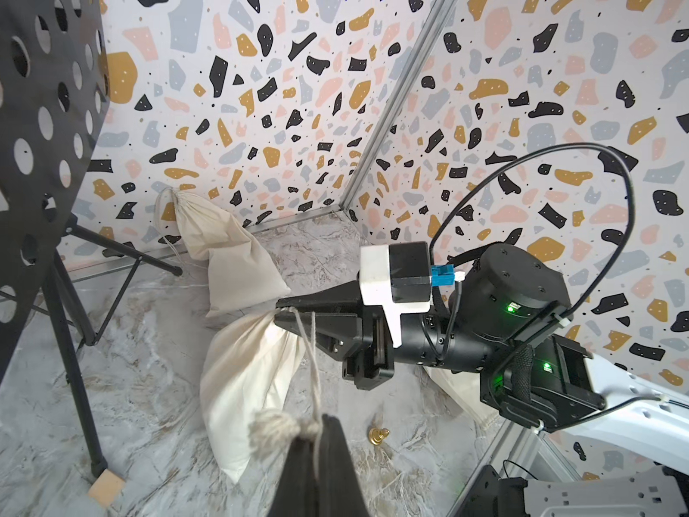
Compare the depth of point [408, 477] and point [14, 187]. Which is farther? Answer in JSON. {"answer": "point [408, 477]"}
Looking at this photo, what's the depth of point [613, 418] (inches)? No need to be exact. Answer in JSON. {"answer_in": 10}
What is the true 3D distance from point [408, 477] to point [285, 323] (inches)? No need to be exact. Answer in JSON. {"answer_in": 19}
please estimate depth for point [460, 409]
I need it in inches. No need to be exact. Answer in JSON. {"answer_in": 27}
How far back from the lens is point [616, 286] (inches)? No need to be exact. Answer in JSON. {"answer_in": 24}
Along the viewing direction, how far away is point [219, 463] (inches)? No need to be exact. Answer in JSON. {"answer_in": 16}
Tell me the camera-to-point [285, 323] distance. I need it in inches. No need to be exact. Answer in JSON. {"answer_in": 10}
